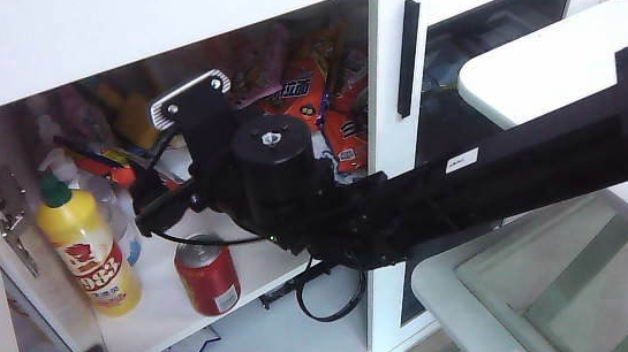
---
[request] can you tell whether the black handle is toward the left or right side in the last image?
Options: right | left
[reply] right
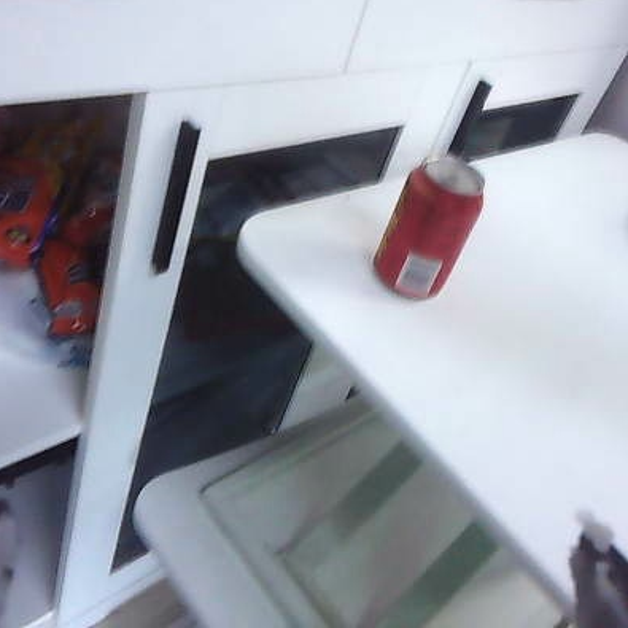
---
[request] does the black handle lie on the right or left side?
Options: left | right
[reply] left
